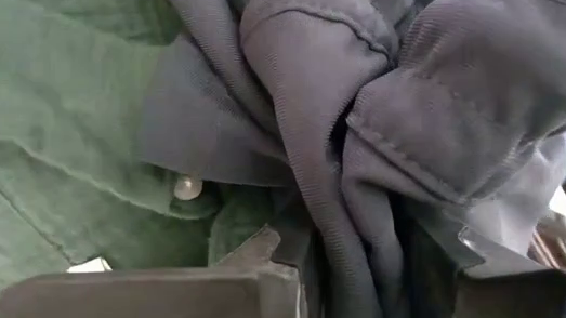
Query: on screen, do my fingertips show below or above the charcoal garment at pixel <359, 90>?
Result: Below
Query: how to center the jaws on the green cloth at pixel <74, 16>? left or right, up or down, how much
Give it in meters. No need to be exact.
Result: Left: 0.10 m / up: 0.05 m
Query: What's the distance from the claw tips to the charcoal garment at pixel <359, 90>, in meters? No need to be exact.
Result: Roughly 0.04 m
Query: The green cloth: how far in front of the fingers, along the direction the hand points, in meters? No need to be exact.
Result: Roughly 0.03 m
